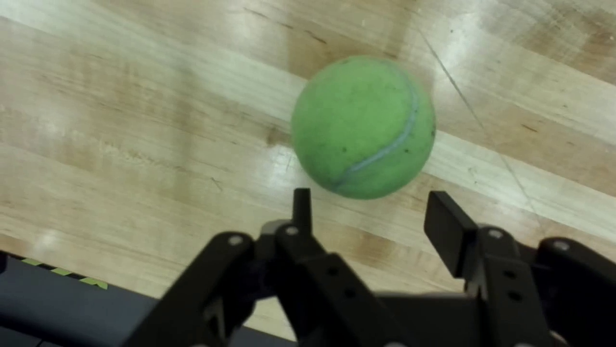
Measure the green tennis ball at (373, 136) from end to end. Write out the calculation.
Actual size ~ 6.1 cm
Opposite edges: (307, 84), (418, 172)
Size in pixels = sqrt((418 - 307)**2 + (172 - 84)**2) = 142 px
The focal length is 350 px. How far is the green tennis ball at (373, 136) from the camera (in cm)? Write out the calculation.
Depth = focal length * actual size / size in pixels = 350 * 6.1 / 142 = 15.0 cm
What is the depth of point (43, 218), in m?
0.244
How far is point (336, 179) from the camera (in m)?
0.148
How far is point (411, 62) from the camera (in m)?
0.181
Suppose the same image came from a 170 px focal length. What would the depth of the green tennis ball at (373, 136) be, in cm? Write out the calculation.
Depth = focal length * actual size / size in pixels = 170 * 6.1 / 142 = 7.3 cm
